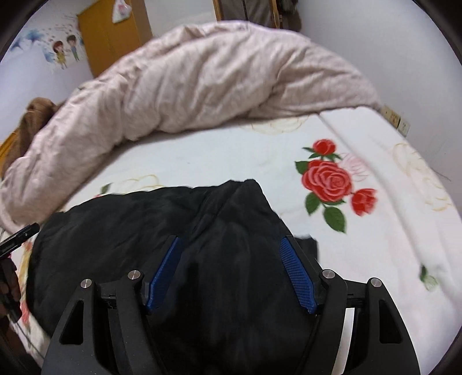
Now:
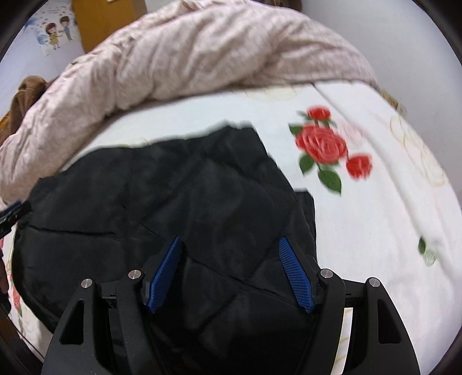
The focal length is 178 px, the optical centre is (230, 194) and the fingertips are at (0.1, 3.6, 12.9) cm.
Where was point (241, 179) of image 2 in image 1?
[247, 234]
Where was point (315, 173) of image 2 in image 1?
[321, 213]
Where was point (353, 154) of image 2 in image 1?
[358, 189]
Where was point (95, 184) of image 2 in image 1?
[107, 220]
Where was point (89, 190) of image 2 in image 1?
[101, 224]
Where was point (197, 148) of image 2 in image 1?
[203, 197]
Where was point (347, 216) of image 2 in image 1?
[350, 254]
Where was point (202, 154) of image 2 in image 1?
[211, 206]
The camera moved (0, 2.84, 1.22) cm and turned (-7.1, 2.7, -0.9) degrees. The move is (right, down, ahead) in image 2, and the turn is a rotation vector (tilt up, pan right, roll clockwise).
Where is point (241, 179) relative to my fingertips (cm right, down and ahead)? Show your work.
Match in image 1: (247, 234)
Lens distortion: small
Corrected for the turn = (247, 234) rotated by (7.1, -2.7, 0.9) degrees = (238, 211)
Shift in y = 211 - 179 = 32 px
Pixels from centre = 211 - 194 = 17 px
Depth = (focal length × move down - pixels from centre × move ahead) / shift = (178 × 2.84 - 17 × 1.22) / 32 = (505.52 - 20.74) / 32 = 484.78 / 32 = 15.1 cm
Right of the camera = (x - centre x) × depth / focal length = (241 - 230) × 15.1 / 178 = 0.9 cm
Down from the camera = (y - centre y) × depth / focal length = (179 - 194) × 15.1 / 178 = -1.3 cm
From the fingertips = (right, down, depth) - fingertips = (0.9, -1.3, 15.1) - (0.1, 3.6, 12.9) = (0.8, -4.9, 2.2) cm
Between the fingers? no
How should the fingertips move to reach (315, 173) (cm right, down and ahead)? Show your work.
Match in image 1: (321, 213)
Lens distortion: too large to triangulate
Depth ≈ 22.4 cm
Right of the camera ≈ 11.8 cm
Down from the camera ≈ -2.8 cm
From the fingertips = (right, down, depth) - fingertips = (11.8, -2.8, 22.4) - (0.1, 3.6, 12.9) = (11.7, -6.4, 9.5) cm
Between the fingers? no
